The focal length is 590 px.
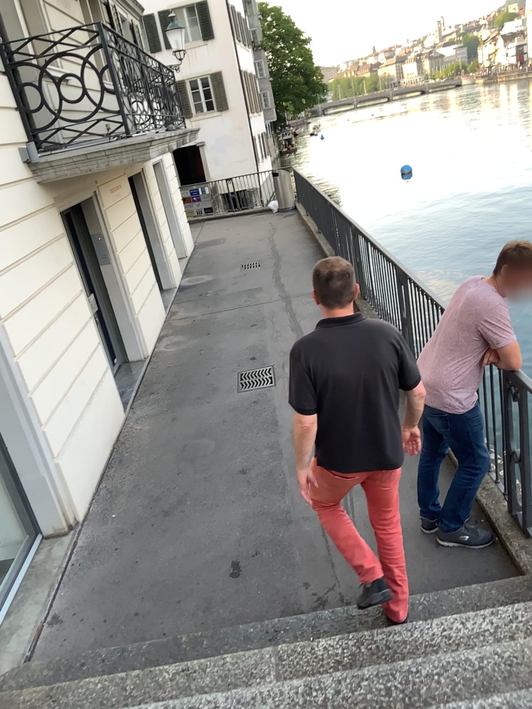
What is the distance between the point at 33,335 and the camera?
4359 mm

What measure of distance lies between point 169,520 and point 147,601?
2.53 feet

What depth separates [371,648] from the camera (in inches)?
101

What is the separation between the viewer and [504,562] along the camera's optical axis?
336cm

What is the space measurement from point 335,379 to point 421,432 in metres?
1.31

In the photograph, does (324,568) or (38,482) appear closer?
(324,568)

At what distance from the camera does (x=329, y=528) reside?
277 cm

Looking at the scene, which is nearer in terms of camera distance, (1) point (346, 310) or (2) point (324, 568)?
(1) point (346, 310)

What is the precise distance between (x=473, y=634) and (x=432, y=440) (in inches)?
44.6

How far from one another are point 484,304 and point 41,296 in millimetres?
3311

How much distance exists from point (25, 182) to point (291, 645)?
152 inches

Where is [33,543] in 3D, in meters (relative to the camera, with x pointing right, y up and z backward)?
(-1.73, -1.41, -4.38)

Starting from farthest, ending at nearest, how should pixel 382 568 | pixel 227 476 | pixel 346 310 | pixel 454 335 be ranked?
pixel 227 476
pixel 454 335
pixel 382 568
pixel 346 310

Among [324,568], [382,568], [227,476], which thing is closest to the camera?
[382,568]

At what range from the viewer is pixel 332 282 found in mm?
2336

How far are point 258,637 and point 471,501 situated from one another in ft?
5.22

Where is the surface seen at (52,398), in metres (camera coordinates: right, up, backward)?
(-1.63, -0.35, -4.48)

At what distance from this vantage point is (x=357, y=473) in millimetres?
2580

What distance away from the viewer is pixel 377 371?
2.40 meters

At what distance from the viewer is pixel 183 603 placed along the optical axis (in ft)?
11.5

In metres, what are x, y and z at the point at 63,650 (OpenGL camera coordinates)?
(-1.10, -1.61, -3.18)

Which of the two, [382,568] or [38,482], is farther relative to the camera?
[38,482]

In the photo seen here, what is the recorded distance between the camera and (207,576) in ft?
12.2
